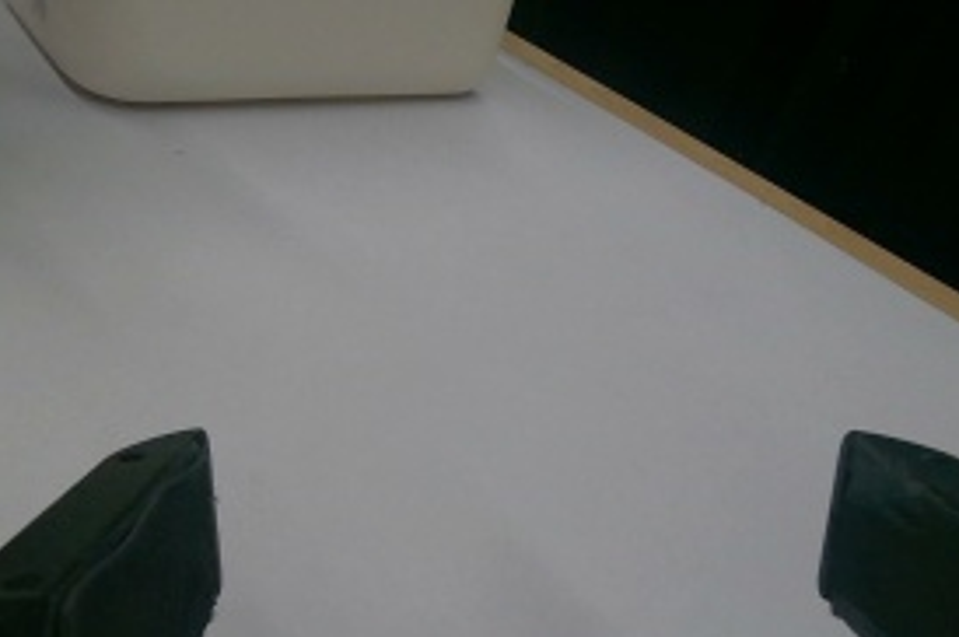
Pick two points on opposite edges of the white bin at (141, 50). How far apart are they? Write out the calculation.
Real size ≈ 23.2 cm
Opposite edges: (43, 50), (495, 50)
Size in the image = 495 - 43 = 452 px
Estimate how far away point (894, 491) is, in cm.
8.4
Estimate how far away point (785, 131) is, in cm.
142.2
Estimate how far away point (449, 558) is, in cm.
19.7
